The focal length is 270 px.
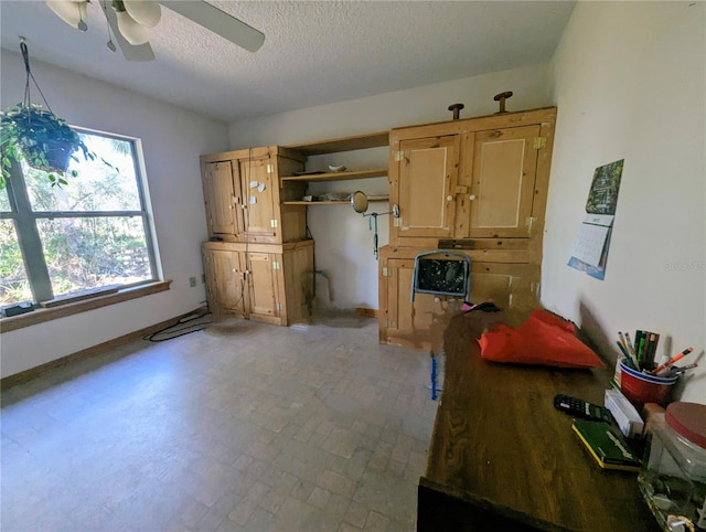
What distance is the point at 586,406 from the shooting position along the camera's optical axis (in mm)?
719

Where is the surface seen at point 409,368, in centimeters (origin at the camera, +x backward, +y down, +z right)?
(-238, 89, 49)

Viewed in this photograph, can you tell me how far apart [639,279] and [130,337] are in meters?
4.04

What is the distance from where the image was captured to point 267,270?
3373 millimetres

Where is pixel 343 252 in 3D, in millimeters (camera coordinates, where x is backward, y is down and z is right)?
(-3652, -184, -125)

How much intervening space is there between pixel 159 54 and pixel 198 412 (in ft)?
9.03

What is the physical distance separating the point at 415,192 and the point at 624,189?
162 centimetres

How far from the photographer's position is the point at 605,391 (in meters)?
0.81

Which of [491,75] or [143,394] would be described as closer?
[143,394]

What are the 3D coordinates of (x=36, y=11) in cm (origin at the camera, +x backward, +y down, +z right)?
(-172, -160, -198)

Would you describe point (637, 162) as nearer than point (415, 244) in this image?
Yes

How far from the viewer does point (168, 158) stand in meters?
3.27

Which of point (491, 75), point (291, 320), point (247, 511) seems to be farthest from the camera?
point (291, 320)

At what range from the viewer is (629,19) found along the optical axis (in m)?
1.04

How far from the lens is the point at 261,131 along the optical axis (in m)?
3.74

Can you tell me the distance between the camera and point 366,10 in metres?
1.76

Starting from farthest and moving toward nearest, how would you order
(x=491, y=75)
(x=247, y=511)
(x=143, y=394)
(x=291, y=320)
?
(x=291, y=320)
(x=491, y=75)
(x=143, y=394)
(x=247, y=511)

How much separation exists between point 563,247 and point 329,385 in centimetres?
190

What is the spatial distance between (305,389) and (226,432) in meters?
0.59

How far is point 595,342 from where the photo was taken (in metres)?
1.13

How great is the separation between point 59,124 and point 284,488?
3.05 meters

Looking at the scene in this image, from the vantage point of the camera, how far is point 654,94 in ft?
2.83

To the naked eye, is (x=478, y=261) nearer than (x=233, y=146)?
Yes
